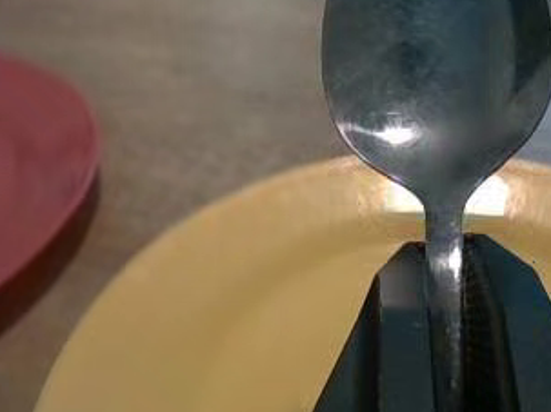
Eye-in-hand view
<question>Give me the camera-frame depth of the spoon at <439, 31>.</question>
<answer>around 12.0 centimeters</answer>
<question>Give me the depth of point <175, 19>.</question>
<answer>around 40.7 centimeters</answer>
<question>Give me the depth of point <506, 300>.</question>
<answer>around 8.5 centimeters</answer>
